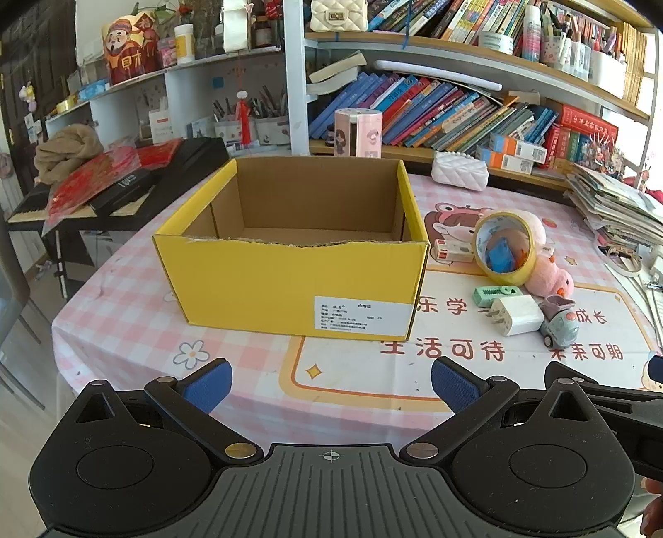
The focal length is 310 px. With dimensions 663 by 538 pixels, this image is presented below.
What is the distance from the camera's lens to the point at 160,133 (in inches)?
30.87

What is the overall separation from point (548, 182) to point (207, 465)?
84.0 cm

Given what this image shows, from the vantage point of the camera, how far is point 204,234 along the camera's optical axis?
33.1 cm

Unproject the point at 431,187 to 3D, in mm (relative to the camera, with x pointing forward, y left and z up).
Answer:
(603, -205, 206)

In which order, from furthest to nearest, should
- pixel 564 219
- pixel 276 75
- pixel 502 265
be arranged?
pixel 276 75 > pixel 564 219 > pixel 502 265

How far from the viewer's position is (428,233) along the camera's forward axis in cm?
45.9

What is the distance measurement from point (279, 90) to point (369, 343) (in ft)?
2.815

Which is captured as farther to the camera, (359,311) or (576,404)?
(359,311)

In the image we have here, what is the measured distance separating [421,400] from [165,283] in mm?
338

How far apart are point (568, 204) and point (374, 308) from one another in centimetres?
70.1

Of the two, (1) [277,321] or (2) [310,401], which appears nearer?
(2) [310,401]

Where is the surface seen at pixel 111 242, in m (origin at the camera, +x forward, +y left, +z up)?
(1.055, 0.940, 0.183)

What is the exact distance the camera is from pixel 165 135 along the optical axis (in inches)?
30.78

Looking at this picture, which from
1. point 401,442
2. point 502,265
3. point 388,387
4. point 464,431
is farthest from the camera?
point 502,265

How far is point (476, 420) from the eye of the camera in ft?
0.220

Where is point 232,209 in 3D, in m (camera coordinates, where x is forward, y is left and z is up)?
(0.410, 0.142, 0.108)

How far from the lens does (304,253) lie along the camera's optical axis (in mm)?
238

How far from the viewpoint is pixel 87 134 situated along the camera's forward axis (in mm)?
725

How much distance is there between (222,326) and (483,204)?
20.68 inches

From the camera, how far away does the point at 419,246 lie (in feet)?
0.740

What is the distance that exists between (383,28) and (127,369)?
0.787 meters

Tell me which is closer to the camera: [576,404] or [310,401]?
[576,404]

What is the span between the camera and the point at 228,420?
11.29 inches
